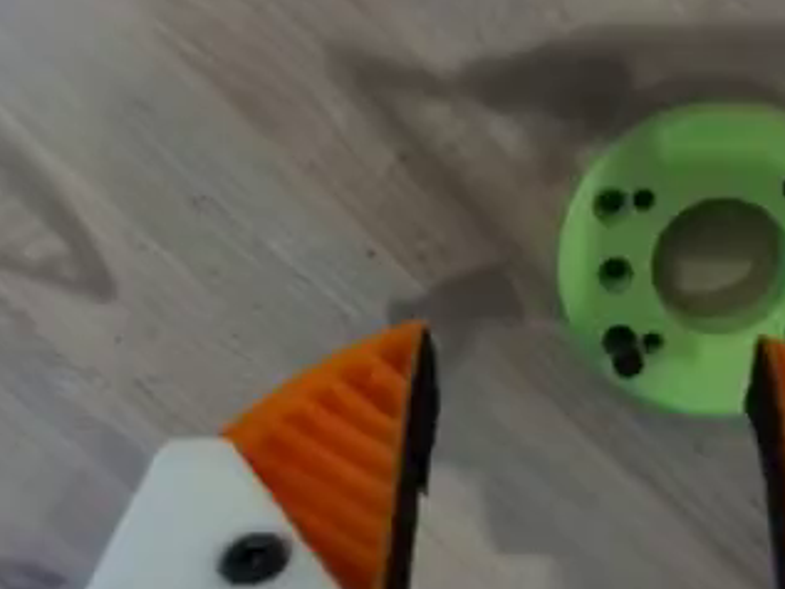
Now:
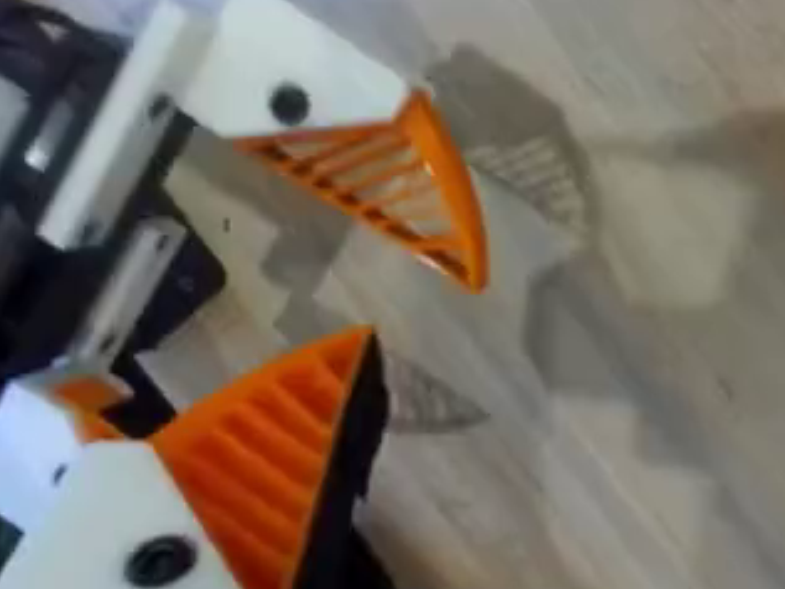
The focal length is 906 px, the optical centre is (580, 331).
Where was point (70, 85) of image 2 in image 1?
out of view
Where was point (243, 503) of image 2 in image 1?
on the gripper
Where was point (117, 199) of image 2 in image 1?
out of view
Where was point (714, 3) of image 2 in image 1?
out of view
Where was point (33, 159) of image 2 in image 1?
out of view
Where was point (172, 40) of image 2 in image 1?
out of view
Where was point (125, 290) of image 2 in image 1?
out of view
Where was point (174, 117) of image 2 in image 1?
out of view
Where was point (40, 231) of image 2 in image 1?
out of view
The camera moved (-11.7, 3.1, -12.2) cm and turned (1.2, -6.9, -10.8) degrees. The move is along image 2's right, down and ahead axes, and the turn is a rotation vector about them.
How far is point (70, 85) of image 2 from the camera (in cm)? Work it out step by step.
Match in image 1: out of view, so can't triangulate
Depth ≈ 23.0 cm
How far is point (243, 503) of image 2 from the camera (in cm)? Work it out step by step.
Match in image 1: it moves with the camera, so can't triangulate
Depth ≈ 13.8 cm
